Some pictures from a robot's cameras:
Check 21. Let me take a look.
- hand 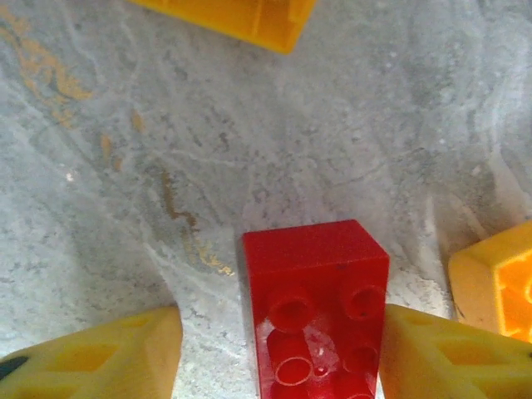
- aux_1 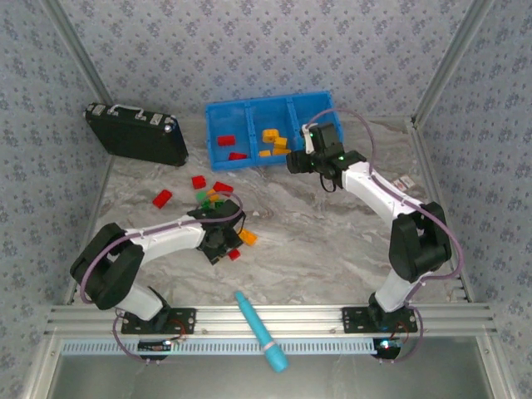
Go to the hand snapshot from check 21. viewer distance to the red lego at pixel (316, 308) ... 0.08 metres.
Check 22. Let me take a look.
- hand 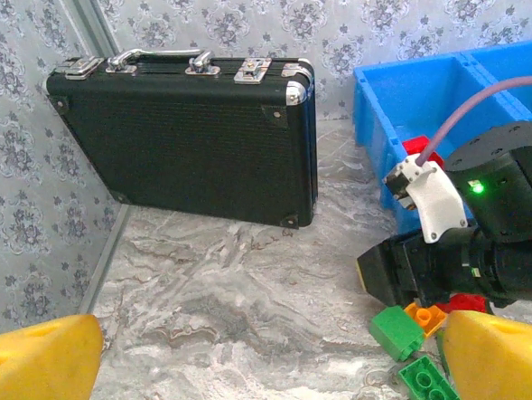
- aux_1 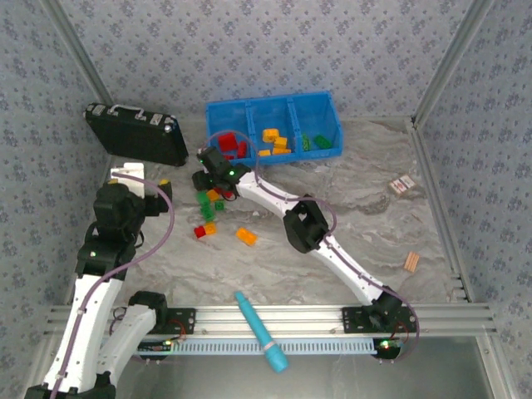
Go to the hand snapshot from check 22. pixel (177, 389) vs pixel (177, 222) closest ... Pixel (177, 389).
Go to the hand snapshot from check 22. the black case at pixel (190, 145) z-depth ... 0.39 metres.
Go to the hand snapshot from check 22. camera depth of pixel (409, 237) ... 0.32 metres.
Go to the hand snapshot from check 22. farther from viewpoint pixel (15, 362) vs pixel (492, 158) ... Pixel (492, 158).
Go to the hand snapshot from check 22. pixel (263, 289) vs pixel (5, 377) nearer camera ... Pixel (5, 377).
